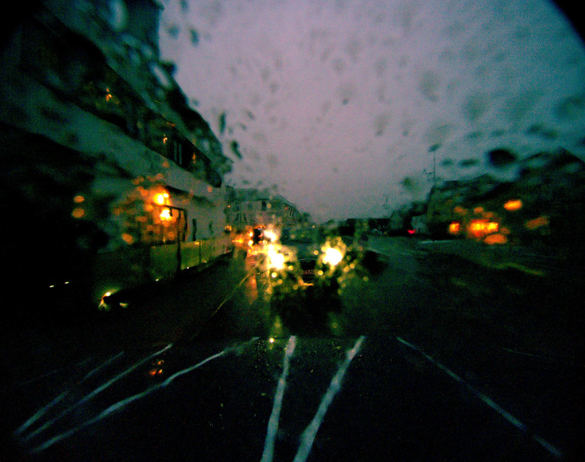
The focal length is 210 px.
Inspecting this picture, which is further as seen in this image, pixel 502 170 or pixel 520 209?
pixel 502 170

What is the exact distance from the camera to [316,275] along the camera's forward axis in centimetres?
476

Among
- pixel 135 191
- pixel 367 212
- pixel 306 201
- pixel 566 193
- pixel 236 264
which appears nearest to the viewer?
pixel 306 201

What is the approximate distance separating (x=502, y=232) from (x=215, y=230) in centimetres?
3757

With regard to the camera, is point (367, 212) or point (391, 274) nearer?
point (391, 274)

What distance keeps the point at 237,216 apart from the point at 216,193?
40.7 meters

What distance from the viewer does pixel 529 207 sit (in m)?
28.1

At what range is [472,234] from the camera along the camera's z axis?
3489cm

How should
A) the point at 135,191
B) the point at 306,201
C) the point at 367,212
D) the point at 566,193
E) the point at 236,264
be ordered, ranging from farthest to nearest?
the point at 566,193, the point at 236,264, the point at 367,212, the point at 135,191, the point at 306,201

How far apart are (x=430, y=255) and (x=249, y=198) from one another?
159ft

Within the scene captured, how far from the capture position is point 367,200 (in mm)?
8518

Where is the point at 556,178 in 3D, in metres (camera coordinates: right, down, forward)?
(35.44, -7.35, 27.65)

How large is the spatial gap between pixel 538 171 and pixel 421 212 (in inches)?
1212

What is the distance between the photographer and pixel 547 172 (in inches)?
1087

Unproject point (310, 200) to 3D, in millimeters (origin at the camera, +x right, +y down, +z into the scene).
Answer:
(408, -772, 4905)

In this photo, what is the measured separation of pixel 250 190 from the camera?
5588 cm

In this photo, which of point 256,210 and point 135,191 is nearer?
point 135,191

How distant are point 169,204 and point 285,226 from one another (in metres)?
52.5

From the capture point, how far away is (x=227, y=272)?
802 cm

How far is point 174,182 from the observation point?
977 cm

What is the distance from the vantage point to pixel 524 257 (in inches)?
359

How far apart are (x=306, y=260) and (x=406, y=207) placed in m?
81.2

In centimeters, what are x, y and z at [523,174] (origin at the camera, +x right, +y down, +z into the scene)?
(3118, -802, 2791)
